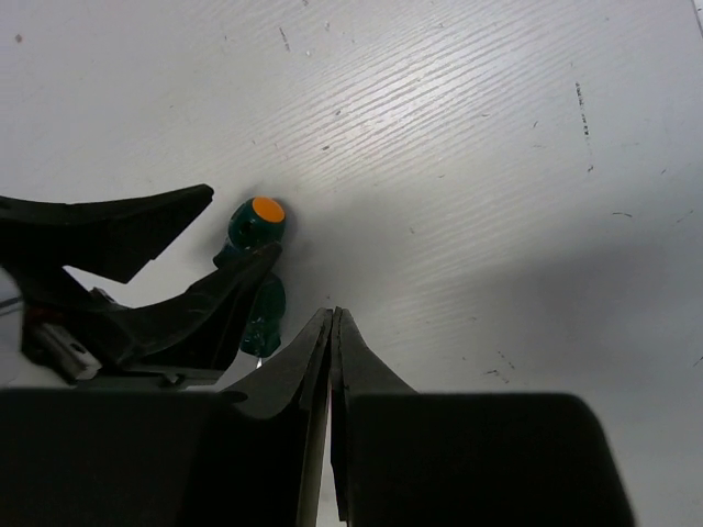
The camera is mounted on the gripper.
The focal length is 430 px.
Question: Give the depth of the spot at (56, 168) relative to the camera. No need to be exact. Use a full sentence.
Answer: In this image, the depth of the spot at (56, 168) is roughly 35 centimetres.

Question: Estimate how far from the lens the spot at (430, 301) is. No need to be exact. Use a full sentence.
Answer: The z-distance from the camera to the spot at (430, 301) is 27 centimetres.

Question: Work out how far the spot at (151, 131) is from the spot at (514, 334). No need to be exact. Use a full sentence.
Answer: The spot at (514, 334) lies at a distance from the spot at (151, 131) of about 28 centimetres.

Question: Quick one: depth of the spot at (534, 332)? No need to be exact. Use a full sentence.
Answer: From the look of it, the spot at (534, 332) is 25 centimetres from the camera.

